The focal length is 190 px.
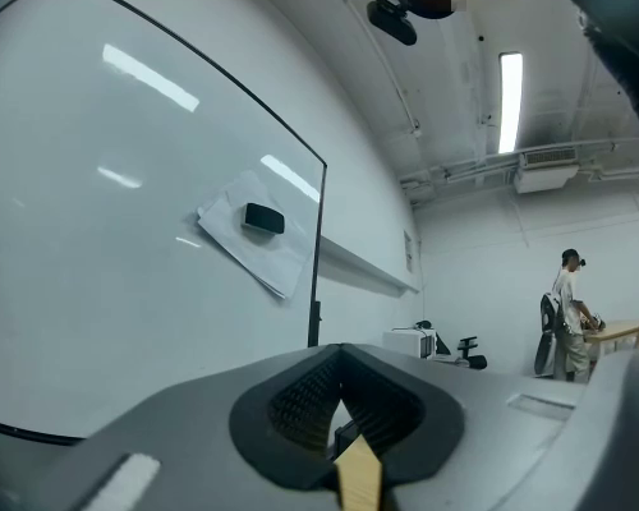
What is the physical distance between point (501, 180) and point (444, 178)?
1.420 metres

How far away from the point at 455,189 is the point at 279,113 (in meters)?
3.493

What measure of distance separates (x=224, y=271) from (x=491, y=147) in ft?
11.936

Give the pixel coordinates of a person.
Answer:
(568, 328)

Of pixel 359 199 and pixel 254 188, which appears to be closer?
pixel 254 188

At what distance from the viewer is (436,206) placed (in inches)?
123.65

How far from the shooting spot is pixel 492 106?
147.1 cm

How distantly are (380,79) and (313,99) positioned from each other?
1054 mm

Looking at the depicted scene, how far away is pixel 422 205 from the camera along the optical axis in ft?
10.902

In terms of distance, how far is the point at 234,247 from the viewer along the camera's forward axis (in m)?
0.430

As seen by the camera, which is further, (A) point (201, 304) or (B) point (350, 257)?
(B) point (350, 257)

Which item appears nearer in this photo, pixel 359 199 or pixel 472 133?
pixel 359 199

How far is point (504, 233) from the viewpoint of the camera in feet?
7.430

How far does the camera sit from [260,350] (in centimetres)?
43.9

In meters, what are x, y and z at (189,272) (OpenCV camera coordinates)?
(-0.254, 0.033, 0.347)

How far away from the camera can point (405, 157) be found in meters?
2.470

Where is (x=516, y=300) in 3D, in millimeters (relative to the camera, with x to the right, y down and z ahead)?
(2827, 679, 1903)

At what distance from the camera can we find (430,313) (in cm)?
268.8
